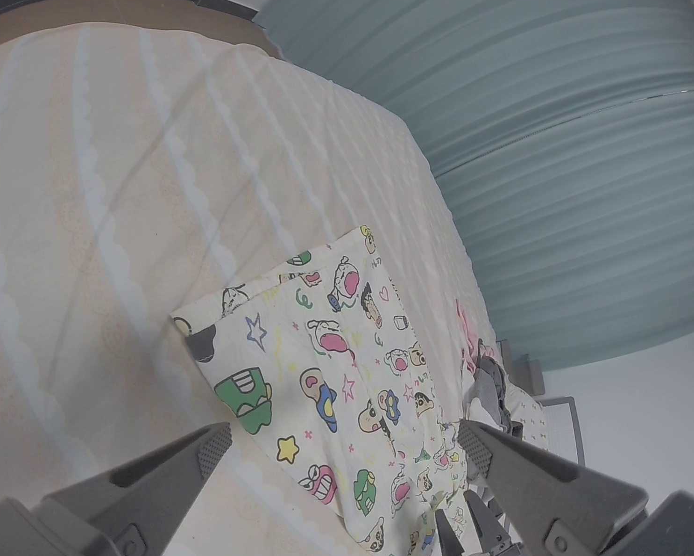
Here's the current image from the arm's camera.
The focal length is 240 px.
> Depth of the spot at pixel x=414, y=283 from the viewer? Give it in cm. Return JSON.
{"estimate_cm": 47}
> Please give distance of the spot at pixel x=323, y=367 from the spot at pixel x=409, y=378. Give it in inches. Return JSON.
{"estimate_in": 7}
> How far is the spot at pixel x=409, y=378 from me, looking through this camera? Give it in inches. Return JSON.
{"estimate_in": 13}
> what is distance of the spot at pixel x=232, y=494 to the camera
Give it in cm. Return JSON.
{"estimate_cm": 12}
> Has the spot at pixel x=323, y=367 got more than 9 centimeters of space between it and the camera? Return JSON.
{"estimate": true}
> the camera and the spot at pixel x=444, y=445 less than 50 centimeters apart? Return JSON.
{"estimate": true}
